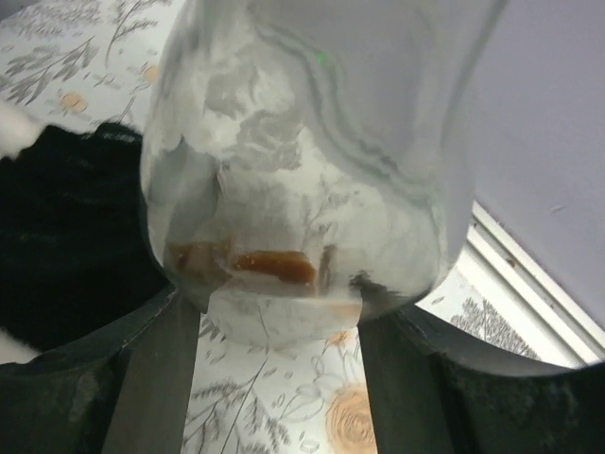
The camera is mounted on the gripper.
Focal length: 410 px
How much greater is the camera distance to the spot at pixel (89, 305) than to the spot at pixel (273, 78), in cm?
11.0cm.
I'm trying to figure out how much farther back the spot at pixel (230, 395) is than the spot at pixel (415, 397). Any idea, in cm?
14.4cm.
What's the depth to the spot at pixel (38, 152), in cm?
20.6cm.
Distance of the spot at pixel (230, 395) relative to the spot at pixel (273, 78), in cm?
19.5cm.
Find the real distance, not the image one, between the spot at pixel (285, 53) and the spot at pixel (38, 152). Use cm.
18.9cm.
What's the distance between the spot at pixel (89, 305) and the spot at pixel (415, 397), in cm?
16.1cm.
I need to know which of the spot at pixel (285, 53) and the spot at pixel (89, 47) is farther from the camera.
The spot at pixel (89, 47).
